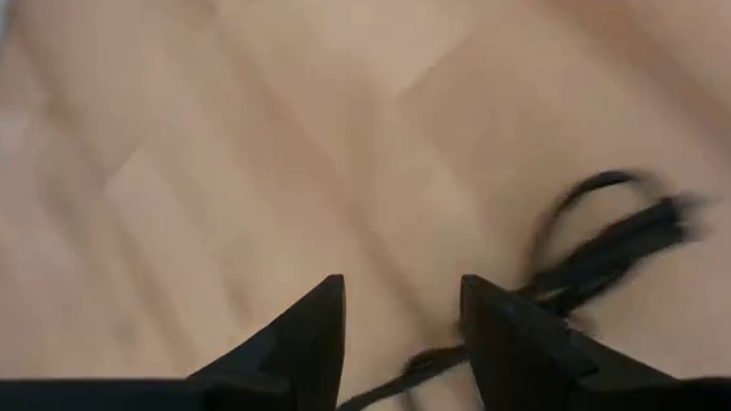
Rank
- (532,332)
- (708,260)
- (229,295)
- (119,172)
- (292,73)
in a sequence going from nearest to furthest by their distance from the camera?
(532,332) → (708,260) → (292,73) → (229,295) → (119,172)

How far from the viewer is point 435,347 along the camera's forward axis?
0.652 feet

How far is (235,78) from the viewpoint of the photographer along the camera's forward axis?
0.235 metres

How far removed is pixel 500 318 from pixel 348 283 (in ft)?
0.469

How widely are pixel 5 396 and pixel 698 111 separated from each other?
207mm

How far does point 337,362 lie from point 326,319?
0.051 ft

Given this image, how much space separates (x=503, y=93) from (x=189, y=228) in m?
0.191

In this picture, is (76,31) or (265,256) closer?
(265,256)

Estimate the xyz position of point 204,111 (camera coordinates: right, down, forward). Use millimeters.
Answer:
(-93, -54, 245)

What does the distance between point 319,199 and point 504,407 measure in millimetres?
156

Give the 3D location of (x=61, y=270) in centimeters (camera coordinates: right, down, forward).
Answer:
(-21.9, 4.7, 29.9)

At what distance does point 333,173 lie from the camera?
215mm

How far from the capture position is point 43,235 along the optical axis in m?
0.305

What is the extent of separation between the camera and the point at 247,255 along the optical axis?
237 mm

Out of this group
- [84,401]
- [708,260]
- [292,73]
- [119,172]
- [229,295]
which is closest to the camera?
[84,401]

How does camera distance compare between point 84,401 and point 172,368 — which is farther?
point 172,368

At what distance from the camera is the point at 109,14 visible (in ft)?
0.886

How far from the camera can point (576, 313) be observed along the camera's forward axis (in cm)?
17.5

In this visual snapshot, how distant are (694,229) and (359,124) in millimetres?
148

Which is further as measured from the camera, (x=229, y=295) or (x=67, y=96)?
(x=67, y=96)

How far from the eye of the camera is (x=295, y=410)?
0.194 feet

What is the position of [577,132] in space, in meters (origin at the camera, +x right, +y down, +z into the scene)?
(0.089, -0.030, 0.174)

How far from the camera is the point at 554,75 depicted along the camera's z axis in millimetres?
176
